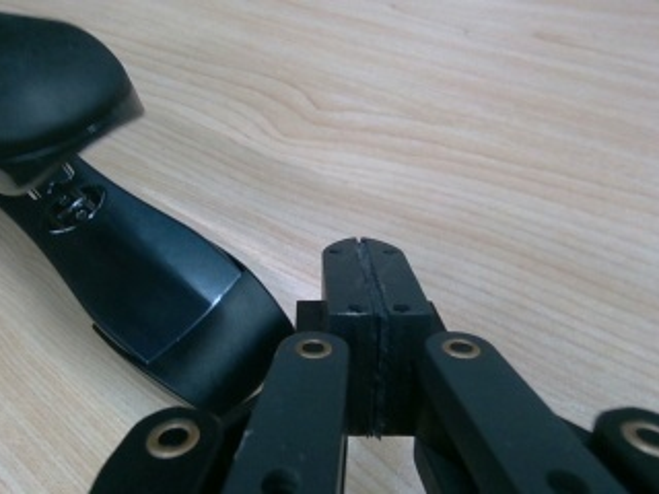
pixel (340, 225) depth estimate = 181 millimetres
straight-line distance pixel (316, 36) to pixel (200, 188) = 134 millimetres
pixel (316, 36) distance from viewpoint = 273 millimetres
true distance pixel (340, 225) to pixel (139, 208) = 81 millimetres
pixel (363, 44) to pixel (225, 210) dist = 139 millimetres
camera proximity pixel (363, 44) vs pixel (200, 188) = Pixel (200, 188)
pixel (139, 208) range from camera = 177 millimetres
